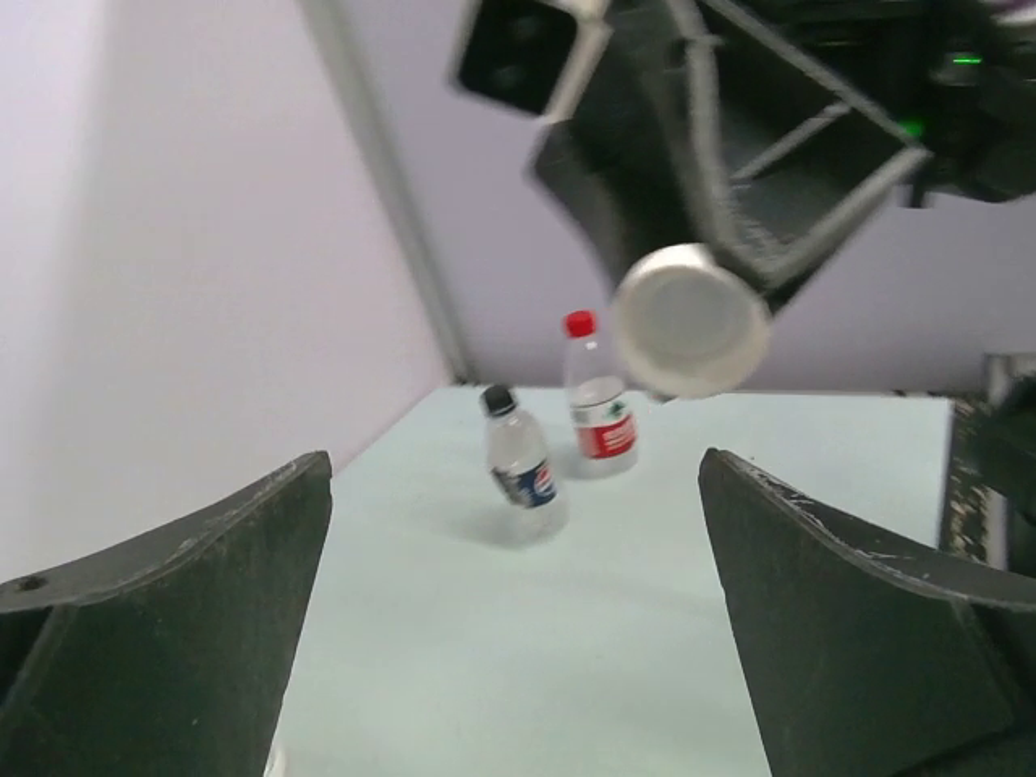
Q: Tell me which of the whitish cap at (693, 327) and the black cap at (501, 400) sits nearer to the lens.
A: the whitish cap
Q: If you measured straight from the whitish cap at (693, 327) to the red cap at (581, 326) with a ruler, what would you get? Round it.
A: 50 cm
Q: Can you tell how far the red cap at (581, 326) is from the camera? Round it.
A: 63 cm
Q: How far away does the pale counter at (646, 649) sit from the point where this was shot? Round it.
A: 48 cm
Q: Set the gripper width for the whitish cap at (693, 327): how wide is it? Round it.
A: 3 cm
